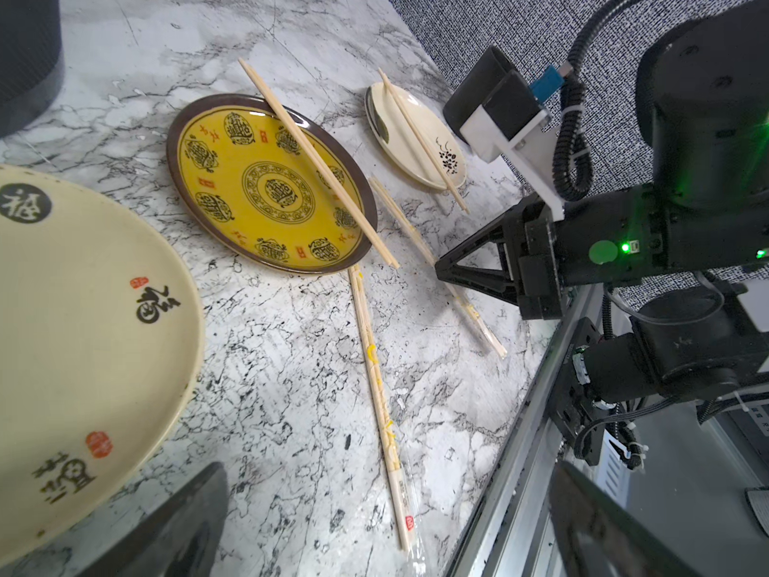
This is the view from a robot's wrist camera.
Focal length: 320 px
Which way should the gripper move sideways to get away from the cream plate at (56,307), left or right?
a: right
b: left
a: right
Which sideways move, left or right, gets the gripper away from the yellow patterned plate at (254,193)?
a: right
b: left
a: right
Judging by the image, which way, down or up, should the cream plate at (56,307) go to reach the yellow patterned plate at (254,193)?
a: up
b: down
a: up
Measured from the camera, is the yellow patterned plate at (254,193) closer or farther than the cream plate at (56,307)?
a: closer
b: farther
b: farther
